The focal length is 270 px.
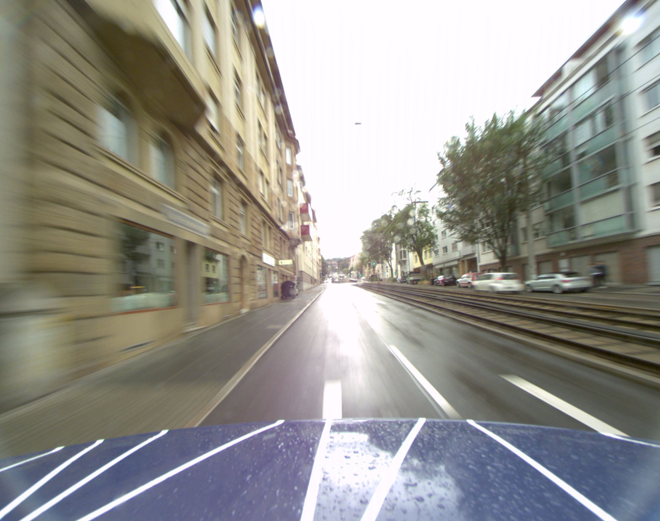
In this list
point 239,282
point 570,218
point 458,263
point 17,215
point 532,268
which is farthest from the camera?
point 458,263

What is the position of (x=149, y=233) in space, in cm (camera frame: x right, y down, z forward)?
(-422, -61, 647)

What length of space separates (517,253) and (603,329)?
75.9 ft

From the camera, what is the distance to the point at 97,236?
5062 mm

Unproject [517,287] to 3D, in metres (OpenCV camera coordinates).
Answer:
(11.74, 1.78, 17.18)

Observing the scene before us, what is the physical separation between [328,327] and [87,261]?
6529 millimetres

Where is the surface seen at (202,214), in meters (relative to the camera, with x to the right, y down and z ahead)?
(-4.30, -1.51, 9.36)

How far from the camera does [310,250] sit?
46927mm

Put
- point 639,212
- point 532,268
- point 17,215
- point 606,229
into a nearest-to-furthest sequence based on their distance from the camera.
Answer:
1. point 17,215
2. point 639,212
3. point 606,229
4. point 532,268

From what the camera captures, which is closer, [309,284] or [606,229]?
[606,229]

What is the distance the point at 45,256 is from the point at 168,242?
10.3 ft

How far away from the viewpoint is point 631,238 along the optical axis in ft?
57.0

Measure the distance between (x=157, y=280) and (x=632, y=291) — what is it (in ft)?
77.2

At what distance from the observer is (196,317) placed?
8385mm

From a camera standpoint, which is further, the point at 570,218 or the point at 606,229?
the point at 570,218

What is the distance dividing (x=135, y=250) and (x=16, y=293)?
487cm

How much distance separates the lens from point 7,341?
12.6 feet

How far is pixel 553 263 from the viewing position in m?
23.7

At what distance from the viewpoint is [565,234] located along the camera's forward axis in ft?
71.0

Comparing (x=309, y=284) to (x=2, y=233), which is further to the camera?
(x=309, y=284)

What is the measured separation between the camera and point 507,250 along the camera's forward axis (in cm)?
2410

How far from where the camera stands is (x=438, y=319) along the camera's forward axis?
1043cm

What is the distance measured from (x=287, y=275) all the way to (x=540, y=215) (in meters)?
23.3
